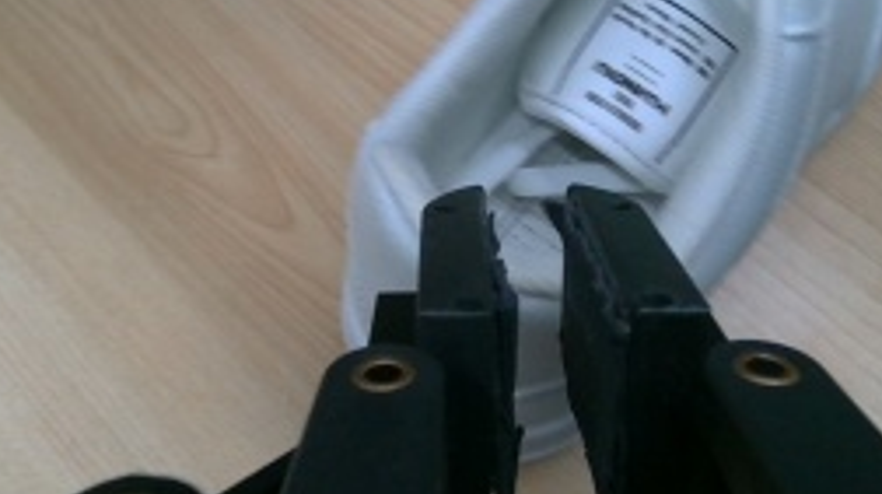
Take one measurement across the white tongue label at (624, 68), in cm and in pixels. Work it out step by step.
Actual size: about 3.1 cm
Endpoints: (581, 41), (697, 113)
Size in the image = sqrt((697 - 581)^2 + (113 - 41)^2) = 137 px
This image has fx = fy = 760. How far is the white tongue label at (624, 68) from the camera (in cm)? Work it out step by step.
Distance = focal length * actual size / size in the image = 760 * 3.1 / 137 = 17.2 cm
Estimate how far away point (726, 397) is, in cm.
6.6
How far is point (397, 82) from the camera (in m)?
0.265
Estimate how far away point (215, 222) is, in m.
0.240
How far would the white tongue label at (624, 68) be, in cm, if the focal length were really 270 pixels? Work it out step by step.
Distance = focal length * actual size / size in the image = 270 * 3.1 / 137 = 6.1 cm
